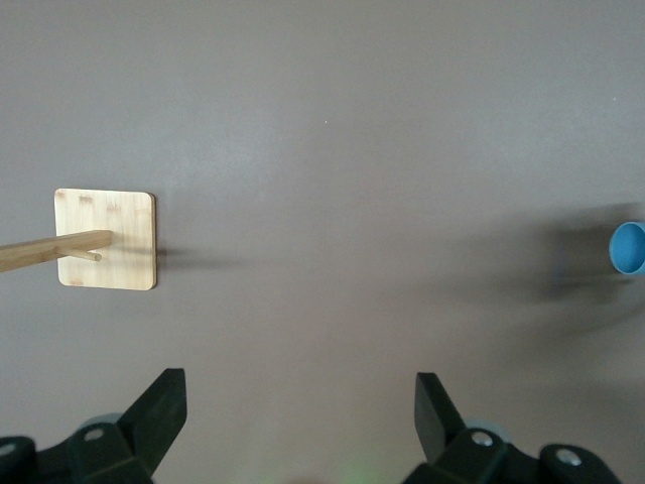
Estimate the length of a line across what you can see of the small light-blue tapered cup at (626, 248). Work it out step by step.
Physical span ≈ 7.6 cm
Endpoints: (626, 222), (626, 274)
Apparent span = 274 − 222 = 52 px
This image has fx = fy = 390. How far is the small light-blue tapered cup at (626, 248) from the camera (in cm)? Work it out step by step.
Depth = focal length × physical span / apparent span = 390 × 7.6 / 52 = 57.0 cm
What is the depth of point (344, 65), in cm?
58.7
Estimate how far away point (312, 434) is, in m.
0.674
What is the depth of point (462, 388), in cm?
65.1
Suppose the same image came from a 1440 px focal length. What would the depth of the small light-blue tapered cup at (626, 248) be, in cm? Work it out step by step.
Depth = focal length × physical span / apparent span = 1440 × 7.6 / 52 = 210.5 cm
